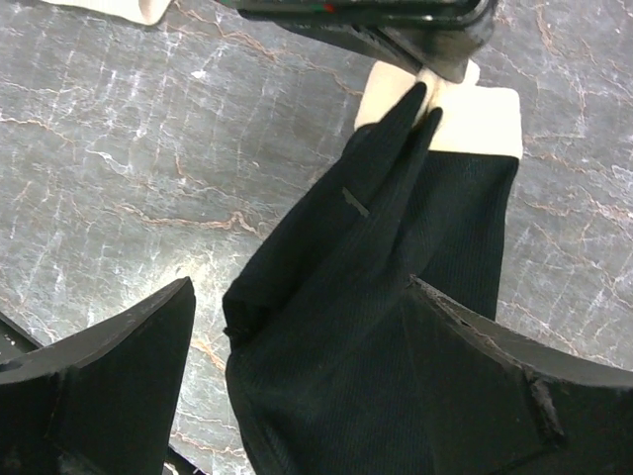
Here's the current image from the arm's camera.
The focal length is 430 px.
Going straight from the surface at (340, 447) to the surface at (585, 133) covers 20.2 centimeters.
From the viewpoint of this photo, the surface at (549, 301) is 21.7 centimeters away.
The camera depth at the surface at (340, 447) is 20.3 centimeters.
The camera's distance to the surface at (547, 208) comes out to 22.2 centimeters.
